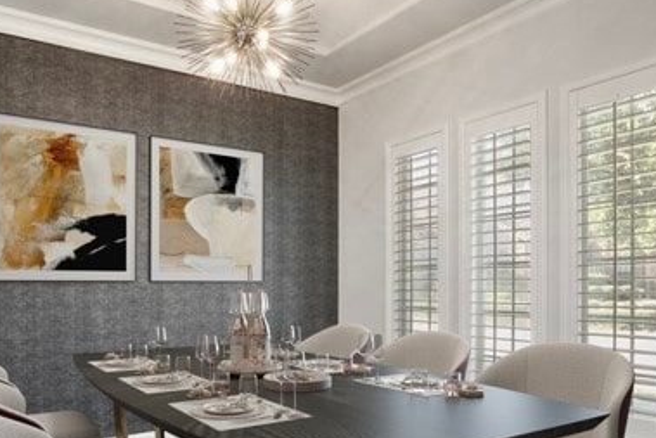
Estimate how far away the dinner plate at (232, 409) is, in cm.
169.9
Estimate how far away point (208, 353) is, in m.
2.291
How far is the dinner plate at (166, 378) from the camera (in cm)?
227.0
